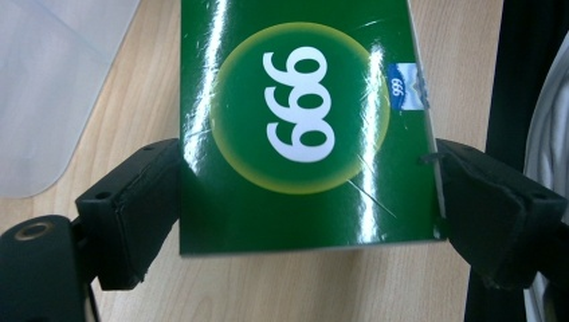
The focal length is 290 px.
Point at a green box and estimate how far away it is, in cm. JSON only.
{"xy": [306, 137], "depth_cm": 8.4}
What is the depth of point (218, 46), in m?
0.089
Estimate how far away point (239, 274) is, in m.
0.151
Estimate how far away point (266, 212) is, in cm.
8.1
